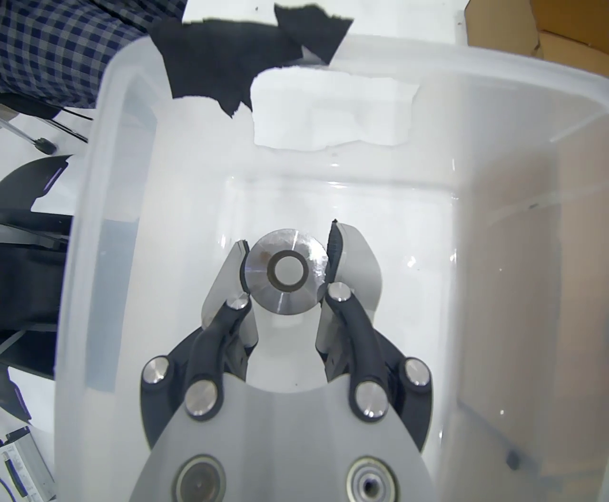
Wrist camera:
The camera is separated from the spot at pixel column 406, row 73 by 3.0 in.
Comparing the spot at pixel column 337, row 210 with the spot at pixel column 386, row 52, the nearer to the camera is the spot at pixel column 386, row 52.
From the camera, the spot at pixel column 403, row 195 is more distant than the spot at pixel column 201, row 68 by 3.2 in.
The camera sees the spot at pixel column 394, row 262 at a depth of 6.3 in.
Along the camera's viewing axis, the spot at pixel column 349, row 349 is 2.9 in out.
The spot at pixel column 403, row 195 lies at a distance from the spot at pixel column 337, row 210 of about 1.9 in.
